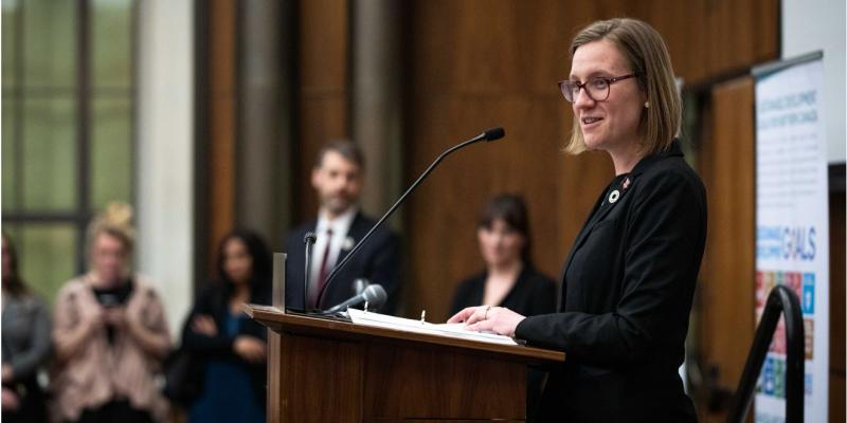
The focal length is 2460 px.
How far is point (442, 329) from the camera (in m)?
4.83
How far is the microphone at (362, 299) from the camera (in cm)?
564.1
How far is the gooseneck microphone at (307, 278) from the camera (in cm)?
509.8
